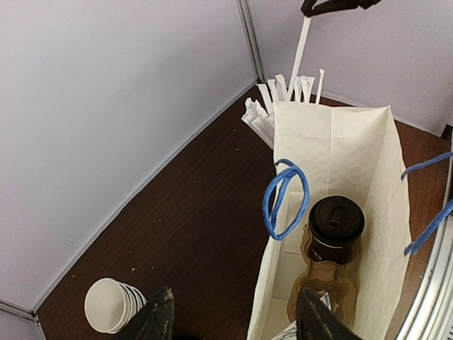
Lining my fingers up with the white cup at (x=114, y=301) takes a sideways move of 7.3 in to the left.
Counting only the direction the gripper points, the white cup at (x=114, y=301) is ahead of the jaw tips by 5.2 in.
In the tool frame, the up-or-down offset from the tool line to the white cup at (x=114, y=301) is 8.3 in down.
